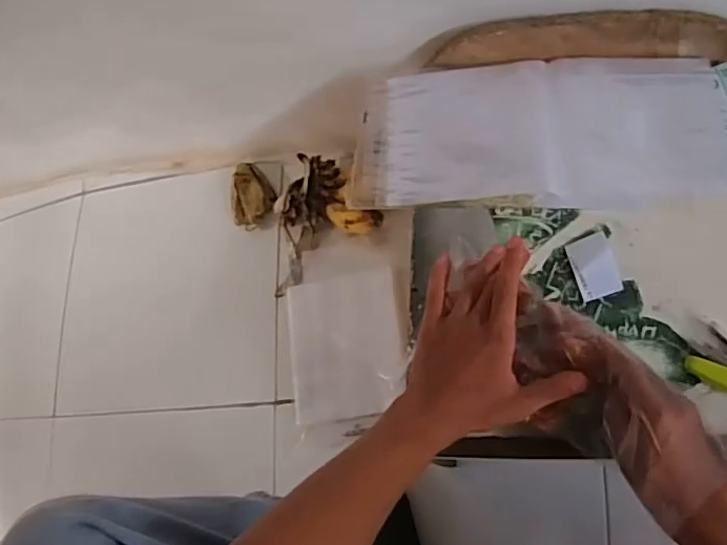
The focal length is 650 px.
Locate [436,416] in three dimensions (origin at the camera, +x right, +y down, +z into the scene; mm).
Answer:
(56, 110, 482)

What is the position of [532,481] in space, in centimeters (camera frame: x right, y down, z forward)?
(18.6, 22.7, 66.3)

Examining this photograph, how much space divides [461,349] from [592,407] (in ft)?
0.376

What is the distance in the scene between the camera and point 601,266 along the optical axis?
22.19 inches

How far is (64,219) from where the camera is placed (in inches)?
42.17

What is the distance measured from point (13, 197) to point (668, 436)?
1.197 m

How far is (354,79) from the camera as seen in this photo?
28.70 inches

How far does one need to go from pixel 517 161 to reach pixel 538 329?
0.590 ft

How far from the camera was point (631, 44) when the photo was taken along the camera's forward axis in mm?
582

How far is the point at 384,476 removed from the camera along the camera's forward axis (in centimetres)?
42.4

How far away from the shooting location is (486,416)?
1.621 ft

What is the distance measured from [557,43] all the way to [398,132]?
19.1 centimetres

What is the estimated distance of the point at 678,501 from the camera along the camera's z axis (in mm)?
400

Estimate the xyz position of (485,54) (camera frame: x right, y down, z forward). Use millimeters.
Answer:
(124, -227, 631)

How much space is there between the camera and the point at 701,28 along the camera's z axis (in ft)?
1.799

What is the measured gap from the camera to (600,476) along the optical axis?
641 millimetres
